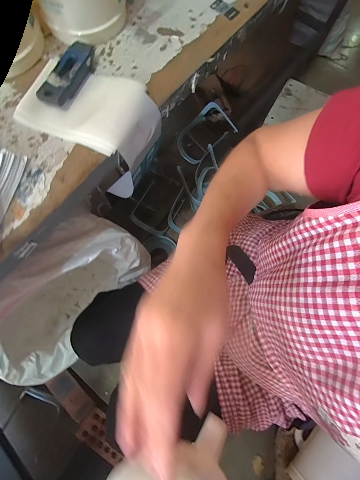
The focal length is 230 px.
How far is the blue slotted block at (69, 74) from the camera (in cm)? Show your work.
Edge pixels: (91, 45), (47, 104)
Real size ≈ 12.6 cm
Size in pixels = √((91 - 47)² + (104 - 45)²) = 74 px
Distance = focal length × real size / size in pixels = 230 × 12.6 / 74 = 39.2 cm
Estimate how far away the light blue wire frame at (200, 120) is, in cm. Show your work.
Edge pixels: (179, 152), (227, 115)
Real size ≈ 26.5 cm
Size in pixels = √((227 - 179)² + (152 - 115)²) = 61 px
Distance = focal length × real size / size in pixels = 230 × 26.5 / 61 = 99.9 cm
